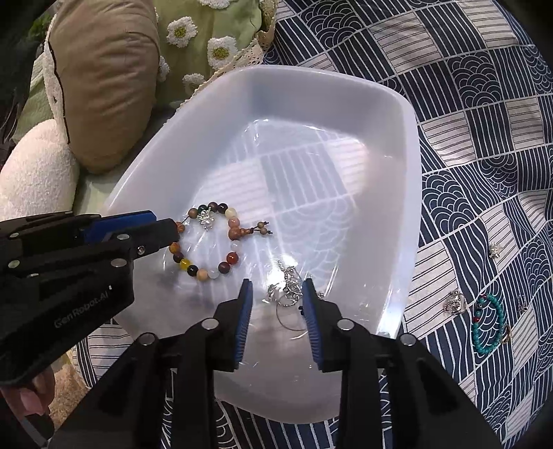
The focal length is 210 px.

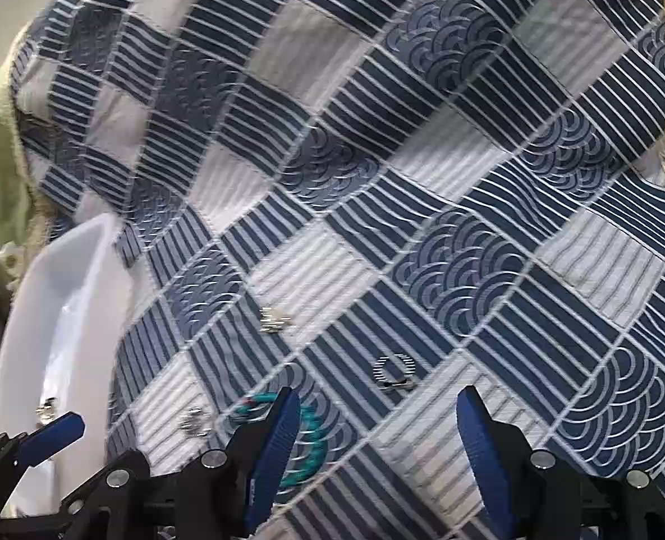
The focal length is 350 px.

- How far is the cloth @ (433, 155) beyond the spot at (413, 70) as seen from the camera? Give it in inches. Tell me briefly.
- About 1.8 inches further away.
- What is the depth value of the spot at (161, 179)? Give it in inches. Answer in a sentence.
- It's 13.0 inches away.
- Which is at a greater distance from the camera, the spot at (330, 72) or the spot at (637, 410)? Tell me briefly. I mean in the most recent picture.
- Probably the spot at (330, 72).
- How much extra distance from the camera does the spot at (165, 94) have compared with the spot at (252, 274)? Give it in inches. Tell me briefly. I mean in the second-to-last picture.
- 3.0 inches behind.
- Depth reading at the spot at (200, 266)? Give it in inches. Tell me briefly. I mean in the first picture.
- Estimated at 6.9 inches.
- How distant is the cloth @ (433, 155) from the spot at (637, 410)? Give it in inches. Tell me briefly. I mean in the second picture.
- Roughly 9.3 inches in a straight line.
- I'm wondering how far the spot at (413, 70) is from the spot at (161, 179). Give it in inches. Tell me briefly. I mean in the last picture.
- Estimated: 10.5 inches.
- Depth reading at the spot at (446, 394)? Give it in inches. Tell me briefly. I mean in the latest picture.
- Estimated at 7.1 inches.
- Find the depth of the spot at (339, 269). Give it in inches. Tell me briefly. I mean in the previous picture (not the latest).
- Maybe 6.4 inches.
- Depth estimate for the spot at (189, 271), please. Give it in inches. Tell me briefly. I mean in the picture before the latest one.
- Roughly 6.6 inches from the viewpoint.
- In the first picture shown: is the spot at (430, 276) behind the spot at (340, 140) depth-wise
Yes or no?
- no
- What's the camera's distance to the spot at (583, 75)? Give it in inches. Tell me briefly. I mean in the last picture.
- Approximately 7.2 inches.
